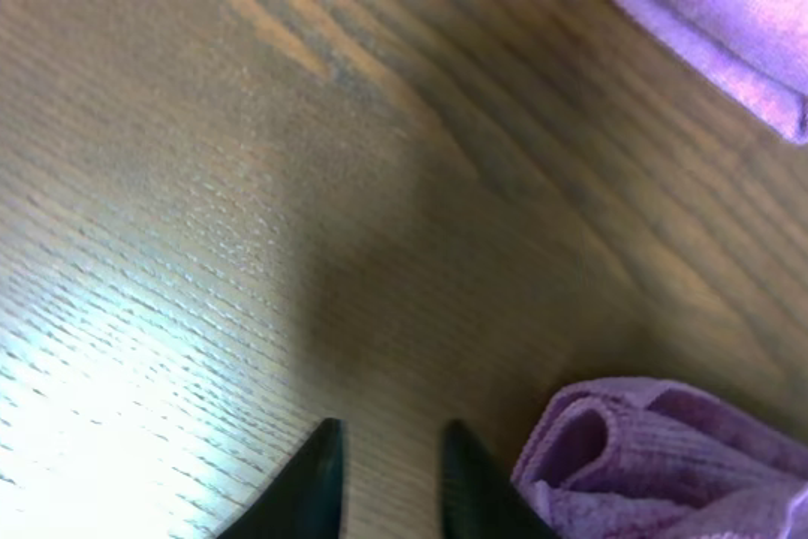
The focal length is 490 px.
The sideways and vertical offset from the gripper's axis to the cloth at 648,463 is 83 mm to the right and 49 mm down.
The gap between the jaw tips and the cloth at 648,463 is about 104 mm.
